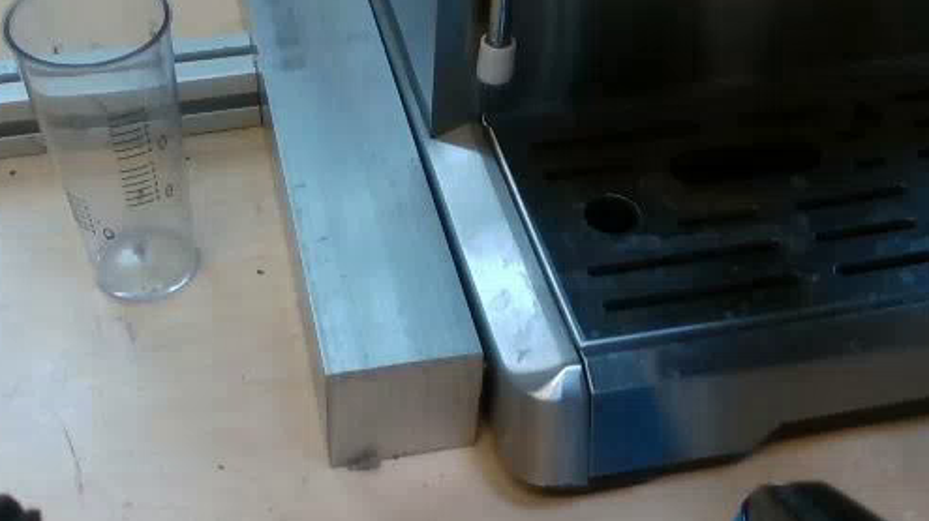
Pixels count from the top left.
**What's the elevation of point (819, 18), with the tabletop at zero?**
~8.3 cm

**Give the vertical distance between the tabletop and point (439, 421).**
~1.9 cm

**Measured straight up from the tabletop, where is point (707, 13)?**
~9.1 cm

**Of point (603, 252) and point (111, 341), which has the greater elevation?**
point (603, 252)

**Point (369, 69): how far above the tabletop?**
~5.2 cm

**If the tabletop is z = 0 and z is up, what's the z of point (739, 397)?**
~4.0 cm

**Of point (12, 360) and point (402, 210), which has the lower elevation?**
point (12, 360)

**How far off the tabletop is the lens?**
~32.6 cm

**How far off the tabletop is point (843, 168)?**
~5.7 cm

